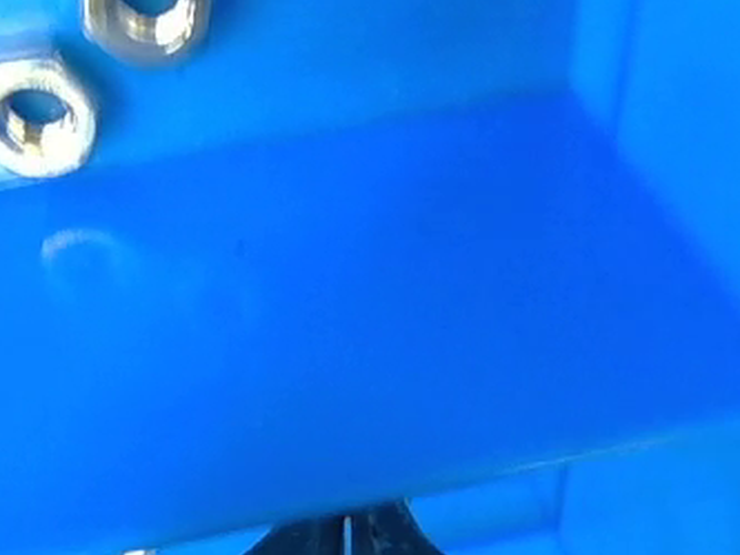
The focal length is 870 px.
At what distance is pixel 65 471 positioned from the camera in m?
0.089

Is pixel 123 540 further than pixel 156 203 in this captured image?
No

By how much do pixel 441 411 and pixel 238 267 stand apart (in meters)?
0.032

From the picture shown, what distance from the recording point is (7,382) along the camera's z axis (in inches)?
3.81

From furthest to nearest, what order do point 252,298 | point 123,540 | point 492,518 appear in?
point 492,518 → point 252,298 → point 123,540

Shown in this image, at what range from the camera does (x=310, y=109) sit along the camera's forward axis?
12.1 centimetres

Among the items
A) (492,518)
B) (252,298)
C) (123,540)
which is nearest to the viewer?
(123,540)

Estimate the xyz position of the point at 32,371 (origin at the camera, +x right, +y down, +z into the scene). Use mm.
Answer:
(-38, 11, 98)

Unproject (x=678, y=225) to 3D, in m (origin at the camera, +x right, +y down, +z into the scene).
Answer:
(0.038, -0.006, 0.109)

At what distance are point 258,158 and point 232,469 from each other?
0.048m

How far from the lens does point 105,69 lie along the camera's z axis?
0.111 m

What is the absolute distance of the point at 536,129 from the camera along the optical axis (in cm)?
12.2

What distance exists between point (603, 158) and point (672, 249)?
0.018 meters

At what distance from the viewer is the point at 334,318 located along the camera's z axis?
0.101 meters

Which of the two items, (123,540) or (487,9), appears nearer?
(123,540)

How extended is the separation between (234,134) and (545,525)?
4.70 inches

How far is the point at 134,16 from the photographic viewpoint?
107 mm

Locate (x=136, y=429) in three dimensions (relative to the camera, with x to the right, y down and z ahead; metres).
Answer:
(-0.025, 0.016, 0.092)

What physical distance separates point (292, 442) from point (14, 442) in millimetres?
30

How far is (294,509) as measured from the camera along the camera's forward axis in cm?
8.5

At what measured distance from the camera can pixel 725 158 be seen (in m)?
0.098

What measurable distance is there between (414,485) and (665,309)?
0.037m
